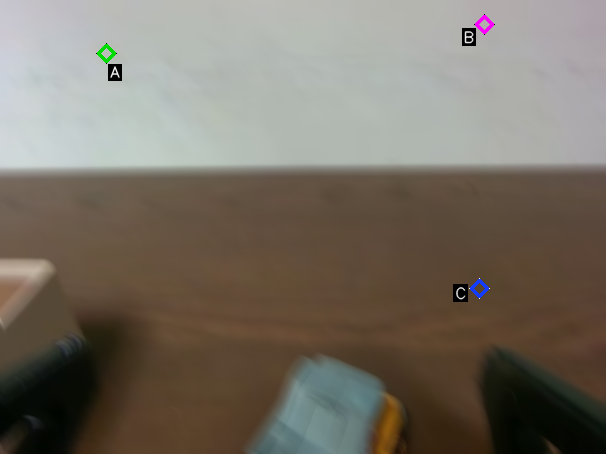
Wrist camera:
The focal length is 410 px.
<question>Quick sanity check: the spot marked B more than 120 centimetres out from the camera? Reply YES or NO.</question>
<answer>NO</answer>
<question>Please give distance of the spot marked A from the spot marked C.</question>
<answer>54.4 centimetres</answer>
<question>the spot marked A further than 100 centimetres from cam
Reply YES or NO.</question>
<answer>NO</answer>
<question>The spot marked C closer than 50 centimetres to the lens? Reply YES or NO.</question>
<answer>YES</answer>
